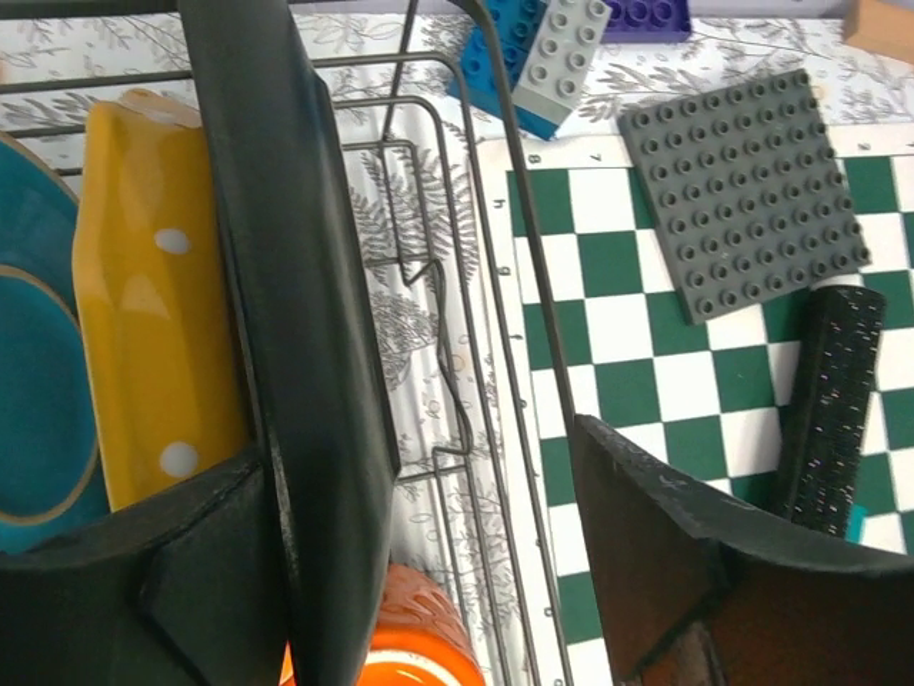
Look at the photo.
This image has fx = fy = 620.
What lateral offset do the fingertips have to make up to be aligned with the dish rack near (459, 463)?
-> Right: 6 millimeters.
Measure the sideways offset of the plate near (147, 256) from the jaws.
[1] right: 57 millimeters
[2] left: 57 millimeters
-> [2]
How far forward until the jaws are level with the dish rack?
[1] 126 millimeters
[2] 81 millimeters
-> [2]
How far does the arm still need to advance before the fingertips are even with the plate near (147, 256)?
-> 9 millimeters.
